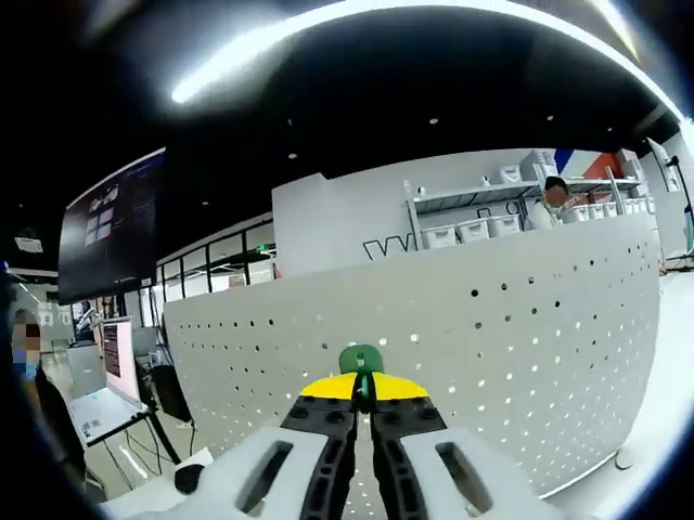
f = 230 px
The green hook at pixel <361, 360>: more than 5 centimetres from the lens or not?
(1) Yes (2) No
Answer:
1
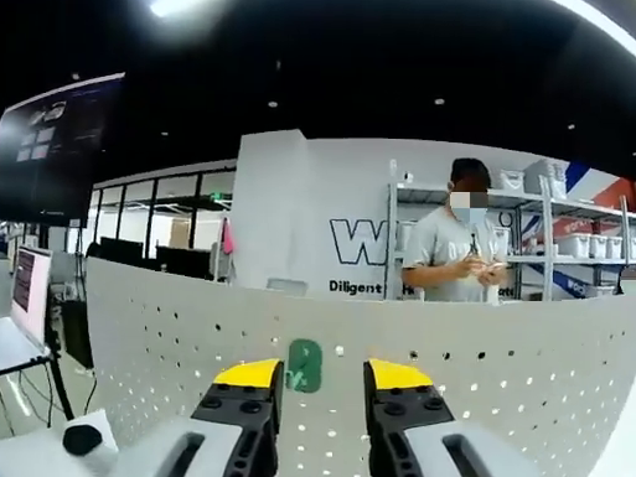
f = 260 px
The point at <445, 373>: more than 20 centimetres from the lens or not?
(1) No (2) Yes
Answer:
1
